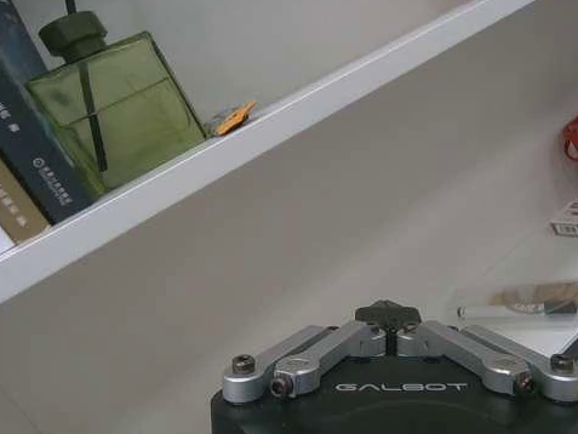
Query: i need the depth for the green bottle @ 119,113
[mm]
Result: Approx. 341 mm
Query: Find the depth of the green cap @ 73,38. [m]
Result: Approx. 0.327 m
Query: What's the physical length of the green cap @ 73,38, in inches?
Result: Approx. 1.6 in
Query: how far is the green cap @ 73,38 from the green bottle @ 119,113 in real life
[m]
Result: Approx. 0.057 m
